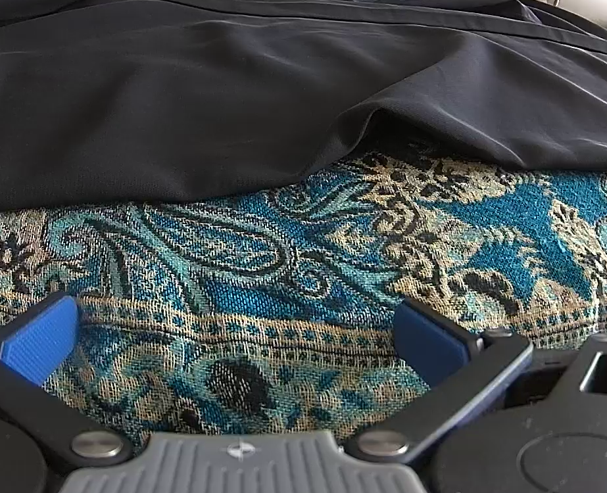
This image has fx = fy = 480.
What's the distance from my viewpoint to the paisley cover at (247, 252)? Maybe 18.0 cm.
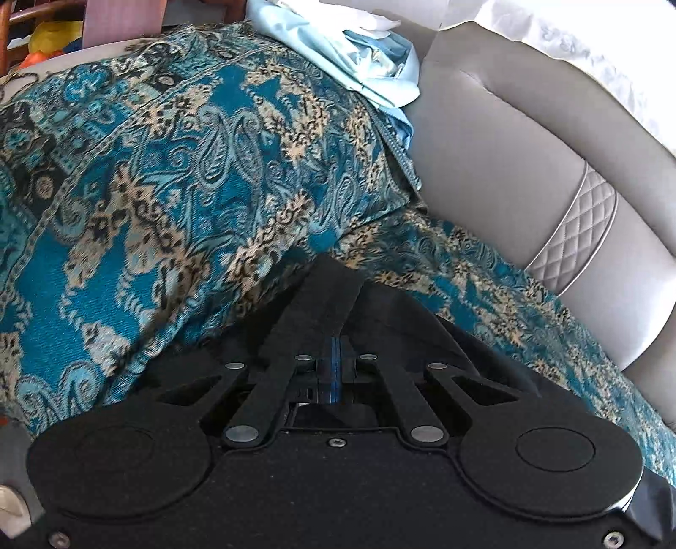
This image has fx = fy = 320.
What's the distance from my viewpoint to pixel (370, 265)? Maybe 35.4 cm.
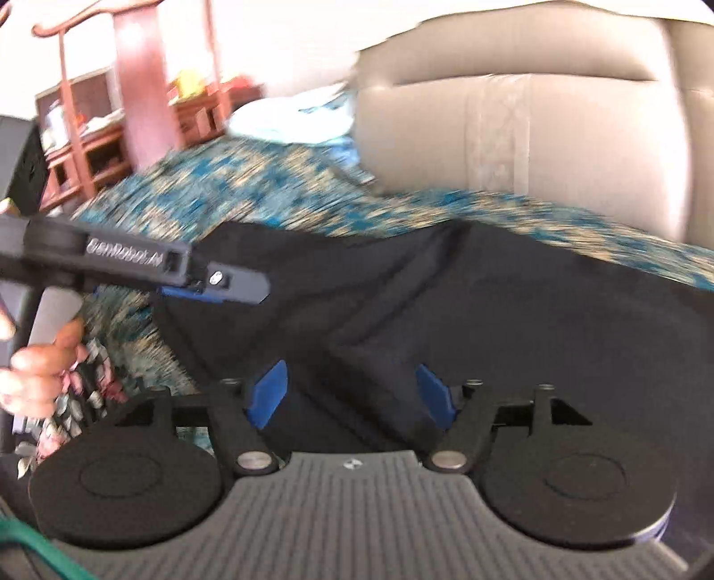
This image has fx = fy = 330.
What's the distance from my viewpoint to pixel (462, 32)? Maybe 46.4 cm.
